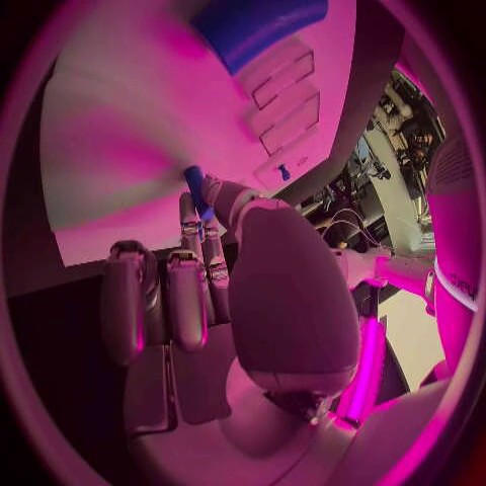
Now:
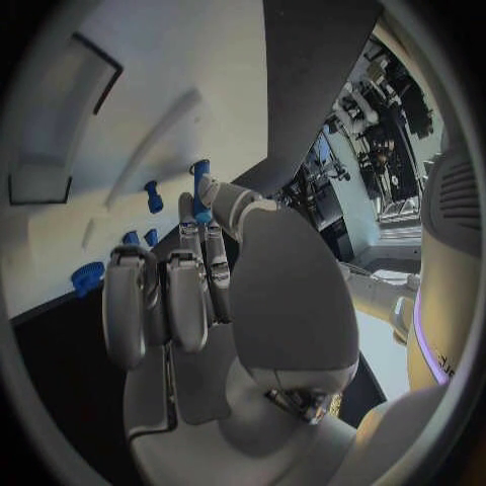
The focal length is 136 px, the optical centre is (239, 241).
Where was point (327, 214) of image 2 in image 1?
[368, 213]
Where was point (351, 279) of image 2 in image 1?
[391, 260]
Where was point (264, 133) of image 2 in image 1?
[331, 143]
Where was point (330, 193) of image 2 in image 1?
[371, 192]
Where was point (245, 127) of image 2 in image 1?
[324, 140]
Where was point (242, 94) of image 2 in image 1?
[328, 126]
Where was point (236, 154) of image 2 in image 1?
[315, 155]
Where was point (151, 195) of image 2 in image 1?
[284, 171]
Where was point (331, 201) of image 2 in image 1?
[372, 201]
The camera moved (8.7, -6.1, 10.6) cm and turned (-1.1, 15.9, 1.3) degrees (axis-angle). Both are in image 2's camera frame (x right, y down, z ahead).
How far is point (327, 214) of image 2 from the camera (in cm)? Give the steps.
Match in image 1: (368, 213)
Lens distortion: too large to triangulate
Estimated depth: about 127.2 cm
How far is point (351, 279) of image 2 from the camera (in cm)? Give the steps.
Match in image 1: (391, 260)
Lens distortion: too large to triangulate
Estimated depth: about 35.4 cm
